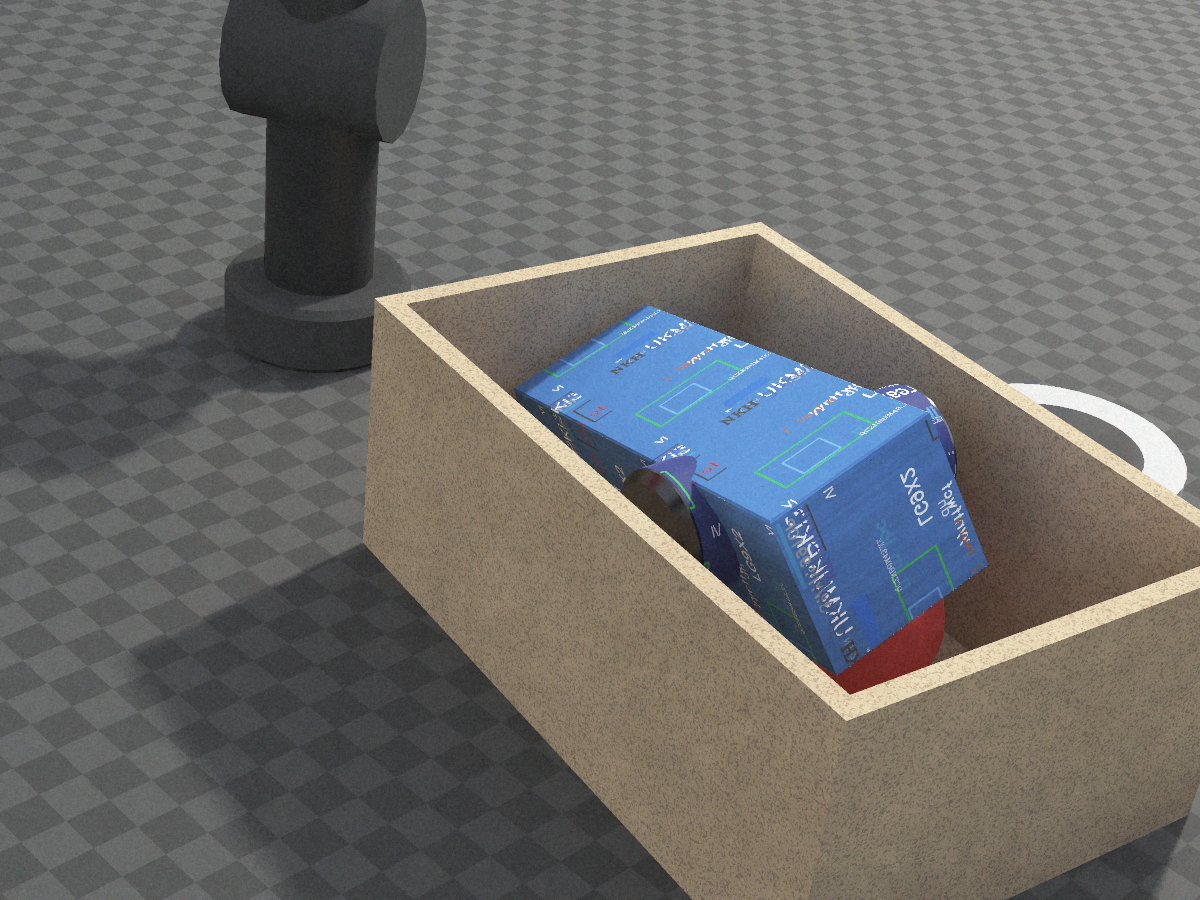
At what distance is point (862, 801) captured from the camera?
623 millimetres

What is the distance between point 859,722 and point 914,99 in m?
0.887

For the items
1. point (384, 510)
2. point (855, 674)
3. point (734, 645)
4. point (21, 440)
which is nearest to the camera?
point (734, 645)

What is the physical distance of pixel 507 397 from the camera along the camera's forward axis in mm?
742

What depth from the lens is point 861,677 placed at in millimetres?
766

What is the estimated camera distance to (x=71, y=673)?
2.511 ft

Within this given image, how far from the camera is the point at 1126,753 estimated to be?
0.708m

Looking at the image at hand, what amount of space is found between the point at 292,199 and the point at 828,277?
27.1 centimetres

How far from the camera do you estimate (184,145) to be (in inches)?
47.55

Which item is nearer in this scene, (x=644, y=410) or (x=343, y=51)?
(x=644, y=410)

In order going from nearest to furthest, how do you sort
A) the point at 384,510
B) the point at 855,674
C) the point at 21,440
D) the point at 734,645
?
the point at 734,645
the point at 855,674
the point at 384,510
the point at 21,440

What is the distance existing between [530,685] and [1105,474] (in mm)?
234

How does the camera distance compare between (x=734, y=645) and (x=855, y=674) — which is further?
(x=855, y=674)

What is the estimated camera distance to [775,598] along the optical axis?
0.713 m

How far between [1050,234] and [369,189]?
472mm

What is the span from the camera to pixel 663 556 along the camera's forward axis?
26.04 inches

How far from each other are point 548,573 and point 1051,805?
19.8cm

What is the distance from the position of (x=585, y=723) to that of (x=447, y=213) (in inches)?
19.75

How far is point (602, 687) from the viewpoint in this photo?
0.714 meters

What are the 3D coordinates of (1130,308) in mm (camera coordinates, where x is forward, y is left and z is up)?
(1147, -309, 82)

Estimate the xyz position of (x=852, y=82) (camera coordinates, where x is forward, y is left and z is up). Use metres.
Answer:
(1.426, -0.183, 0.266)

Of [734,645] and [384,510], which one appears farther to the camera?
[384,510]

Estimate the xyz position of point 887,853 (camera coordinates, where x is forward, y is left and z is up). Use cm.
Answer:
(64.8, -9.5, -13.3)
